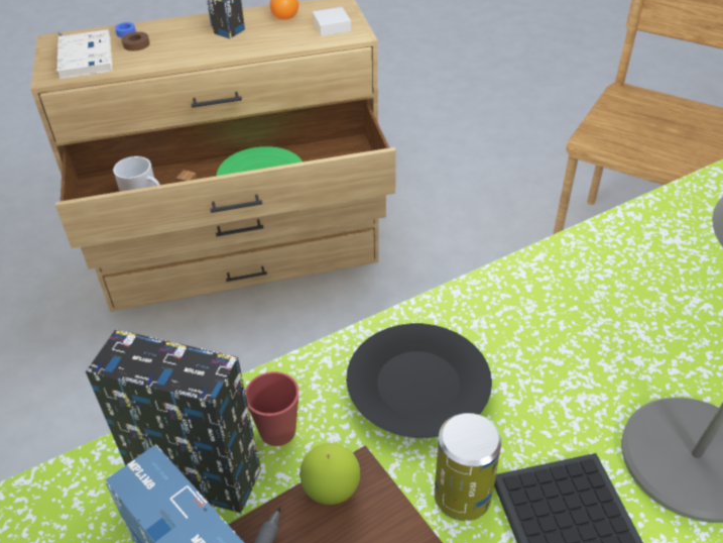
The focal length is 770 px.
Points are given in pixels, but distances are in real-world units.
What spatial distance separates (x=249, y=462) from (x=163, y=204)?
42.83 inches

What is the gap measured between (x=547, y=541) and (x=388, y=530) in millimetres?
173

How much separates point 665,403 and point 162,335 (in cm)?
163.1

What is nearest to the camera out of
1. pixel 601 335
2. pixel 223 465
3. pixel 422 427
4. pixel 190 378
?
pixel 190 378

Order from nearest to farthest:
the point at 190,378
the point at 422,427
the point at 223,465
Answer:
1. the point at 190,378
2. the point at 223,465
3. the point at 422,427

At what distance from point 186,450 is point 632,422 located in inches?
20.98

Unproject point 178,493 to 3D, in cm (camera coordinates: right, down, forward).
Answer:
(-16.3, 19.8, 68.4)

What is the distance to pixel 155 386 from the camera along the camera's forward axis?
751mm

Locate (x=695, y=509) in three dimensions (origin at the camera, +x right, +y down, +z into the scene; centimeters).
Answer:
(37.0, 26.4, 85.6)

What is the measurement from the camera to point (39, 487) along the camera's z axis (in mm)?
910

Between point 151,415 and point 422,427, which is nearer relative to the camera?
point 151,415

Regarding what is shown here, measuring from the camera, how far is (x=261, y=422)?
90.3cm

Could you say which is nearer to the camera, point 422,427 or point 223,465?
point 223,465

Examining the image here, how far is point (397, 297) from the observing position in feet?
7.77

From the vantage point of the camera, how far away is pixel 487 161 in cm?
287.0

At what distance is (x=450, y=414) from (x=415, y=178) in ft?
6.28

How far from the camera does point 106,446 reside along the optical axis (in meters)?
0.95

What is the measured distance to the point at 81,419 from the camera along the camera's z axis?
6.757ft

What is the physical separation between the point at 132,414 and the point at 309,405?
0.849 feet

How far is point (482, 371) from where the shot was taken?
1006 millimetres

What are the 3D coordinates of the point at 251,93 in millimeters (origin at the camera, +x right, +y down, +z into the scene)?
(-280, -453, 1956)

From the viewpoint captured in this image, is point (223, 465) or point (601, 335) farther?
point (601, 335)

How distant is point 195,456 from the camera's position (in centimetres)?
82.0
